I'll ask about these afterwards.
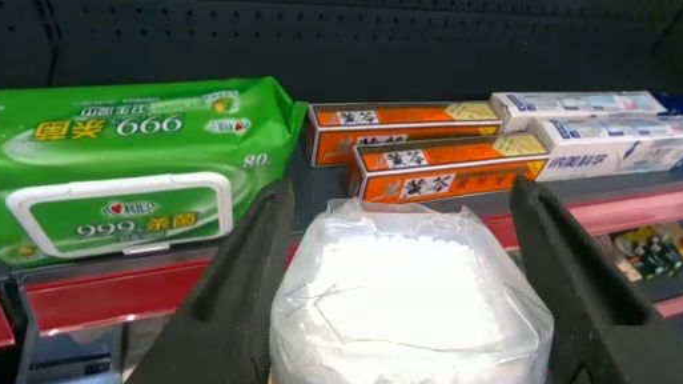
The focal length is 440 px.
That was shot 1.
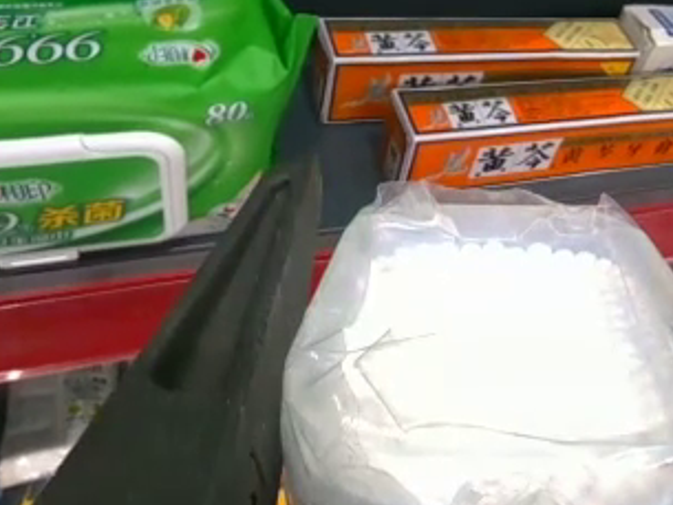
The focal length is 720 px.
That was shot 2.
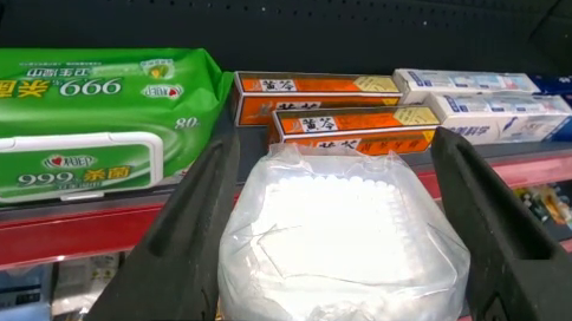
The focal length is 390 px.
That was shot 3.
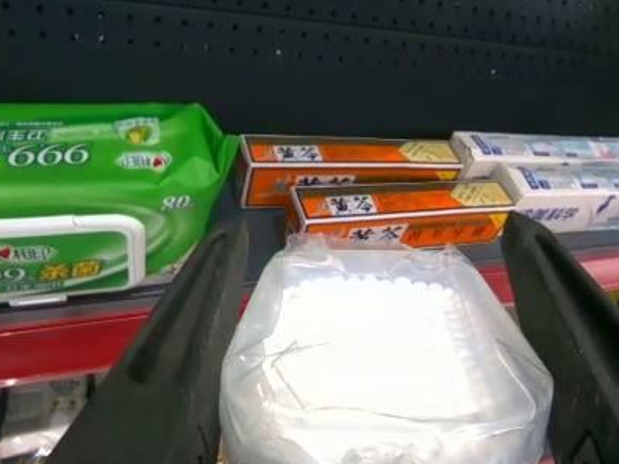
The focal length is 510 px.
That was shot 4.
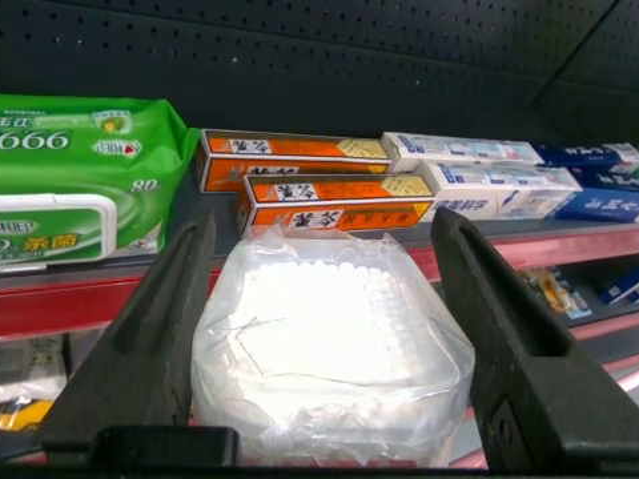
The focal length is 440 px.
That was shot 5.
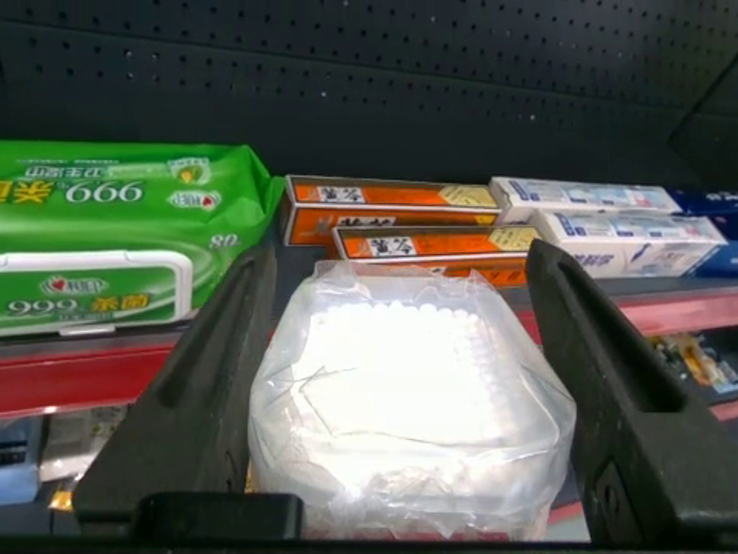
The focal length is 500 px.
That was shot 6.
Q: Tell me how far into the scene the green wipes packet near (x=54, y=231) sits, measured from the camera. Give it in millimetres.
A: 237 mm.
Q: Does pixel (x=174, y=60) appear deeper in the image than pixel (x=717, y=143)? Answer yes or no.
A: No.
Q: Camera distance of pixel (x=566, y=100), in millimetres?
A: 667 mm.
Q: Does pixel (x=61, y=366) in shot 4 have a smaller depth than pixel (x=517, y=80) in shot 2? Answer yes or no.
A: Yes.
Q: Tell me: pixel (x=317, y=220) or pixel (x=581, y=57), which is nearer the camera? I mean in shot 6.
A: Pixel (x=317, y=220).
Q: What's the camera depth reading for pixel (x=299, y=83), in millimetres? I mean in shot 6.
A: 540 mm.
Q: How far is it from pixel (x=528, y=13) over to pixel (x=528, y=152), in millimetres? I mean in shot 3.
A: 366 mm.
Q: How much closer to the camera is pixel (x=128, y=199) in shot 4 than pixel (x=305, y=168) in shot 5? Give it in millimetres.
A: 141 mm.
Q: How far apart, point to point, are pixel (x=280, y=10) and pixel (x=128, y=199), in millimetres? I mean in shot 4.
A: 344 mm.
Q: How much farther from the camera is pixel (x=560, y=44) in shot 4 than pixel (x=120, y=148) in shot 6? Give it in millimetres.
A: 378 mm.
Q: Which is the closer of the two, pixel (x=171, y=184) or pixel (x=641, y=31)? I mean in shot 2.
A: Pixel (x=171, y=184).
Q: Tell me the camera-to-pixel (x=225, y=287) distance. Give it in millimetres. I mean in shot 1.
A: 90 mm.
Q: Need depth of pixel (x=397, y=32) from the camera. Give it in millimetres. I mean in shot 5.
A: 595 mm.
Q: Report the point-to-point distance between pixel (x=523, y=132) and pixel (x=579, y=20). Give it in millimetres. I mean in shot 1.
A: 347 mm.
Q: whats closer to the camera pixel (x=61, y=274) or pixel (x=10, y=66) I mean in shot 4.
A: Pixel (x=61, y=274).
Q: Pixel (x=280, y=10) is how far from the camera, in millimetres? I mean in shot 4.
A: 529 mm.
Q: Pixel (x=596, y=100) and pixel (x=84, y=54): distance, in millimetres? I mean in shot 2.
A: 247 mm.
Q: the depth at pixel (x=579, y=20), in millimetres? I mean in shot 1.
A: 640 mm.
